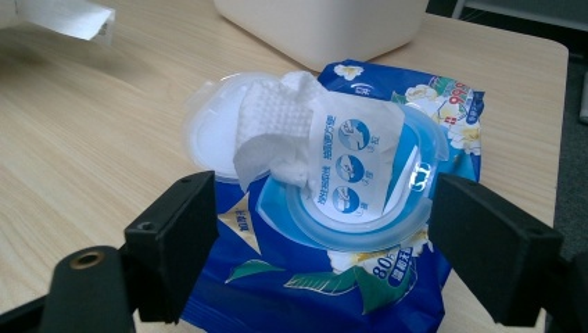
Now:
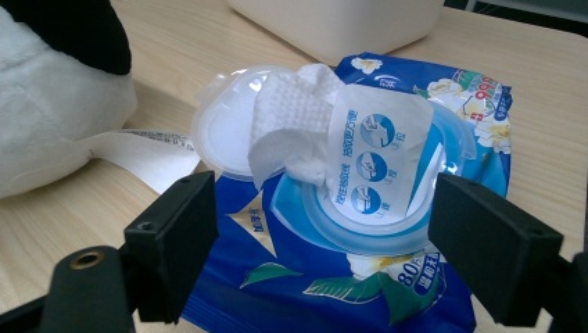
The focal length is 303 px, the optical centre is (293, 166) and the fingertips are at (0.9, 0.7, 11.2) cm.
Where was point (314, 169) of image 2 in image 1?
[297, 172]
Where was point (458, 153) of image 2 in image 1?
[432, 154]
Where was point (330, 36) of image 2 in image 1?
[316, 44]
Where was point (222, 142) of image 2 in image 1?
[210, 146]
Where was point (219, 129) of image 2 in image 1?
[207, 134]
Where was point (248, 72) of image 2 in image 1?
[236, 79]
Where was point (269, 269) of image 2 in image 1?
[253, 266]
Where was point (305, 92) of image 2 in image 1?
[287, 98]
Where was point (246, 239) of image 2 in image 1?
[232, 238]
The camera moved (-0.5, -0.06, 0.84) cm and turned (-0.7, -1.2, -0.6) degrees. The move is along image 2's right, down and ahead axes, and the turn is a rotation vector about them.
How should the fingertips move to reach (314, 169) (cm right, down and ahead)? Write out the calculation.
In image 1: (297, 172)
Lens distortion: small, but the shift is too small to rely on once the turn is undone
Depth by eye ≈ 14.8 cm
Right of the camera = (x − centre x) × depth ÷ focal length = (314 − 293) × 14.8 ÷ 303 = 1.0 cm
Down from the camera = (y − centre y) × depth ÷ focal length = (169 − 166) × 14.8 ÷ 303 = 0.1 cm
Offset = (right, down, depth) − fingertips = (1.0, 0.1, 14.8) − (0.9, 0.7, 11.2) = (0.1, -0.6, 3.6) cm
Is that point where the fingertips would close? no
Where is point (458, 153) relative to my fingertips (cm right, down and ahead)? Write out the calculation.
In image 1: (432, 154)
Lens distortion: small
With the camera's turn undone = (432, 154) rotated by (0.7, 1.2, 0.6) degrees = (440, 152)
Shift in x = 440 − 458 = -18 px
Pixels from centre = 440 − 293 = 147 px
Depth = (focal length × move right − pixels from centre × move ahead) ÷ shift = (303 × (-0.5) − 147 × 0.84) ÷ (-18) = (-151.5 − 123.48) ÷ (-18) = -274.98 ÷ (-18) = 15.3 cm
Right of the camera = (x − centre x) × depth ÷ focal length = (458 − 293) × 15.3 ÷ 303 = 8.3 cm
Down from the camera = (y − centre y) × depth ÷ focal length = (153 − 166) × 15.3 ÷ 303 = -0.7 cm
Offset = (right, down, depth) − fingertips = (8.3, -0.7, 15.3) − (0.9, 0.7, 11.2) = (7.4, -1.4, 4.1) cm
Is that point where the fingertips would close? no
